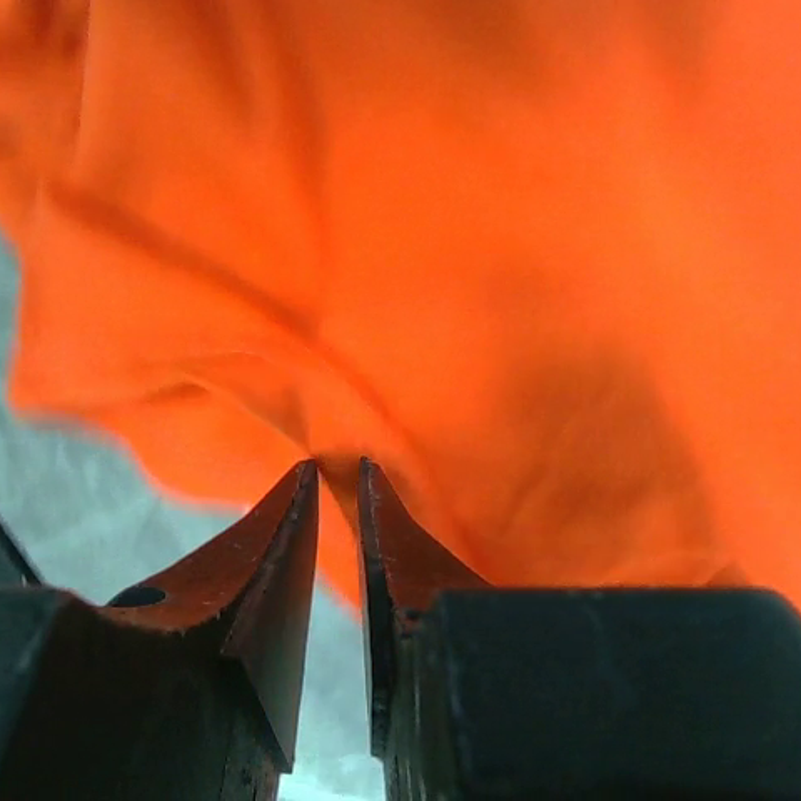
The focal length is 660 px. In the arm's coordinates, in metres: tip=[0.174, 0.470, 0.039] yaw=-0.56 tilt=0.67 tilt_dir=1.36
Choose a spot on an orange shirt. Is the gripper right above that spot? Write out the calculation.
Orange shirt: pixel (479, 251)
Where the gripper would land: (337, 475)
Error right in the image ≈ 0.030 m
Error up in the image ≈ 0.050 m
Image right, in the arm's axes = (cos(yaw), sin(yaw)) = (cos(-0.56), sin(-0.56)) = (0.847, -0.531)
Image up, in the arm's axes = (-sin(yaw), cos(yaw)) = (0.531, 0.847)
Move = error right * image right + error up * image up = 0.030 * (0.847, -0.531) + 0.050 * (0.531, 0.847) = (0.052, 0.026) m
Goal = tip + move = (0.174, 0.470) + (0.052, 0.026) = (0.226, 0.496) m
Distance to move = sqrt(0.052^2 + 0.026^2) = 0.058 m
Lined up (within 0.02 m)? 0.058 >= 0.02, so no
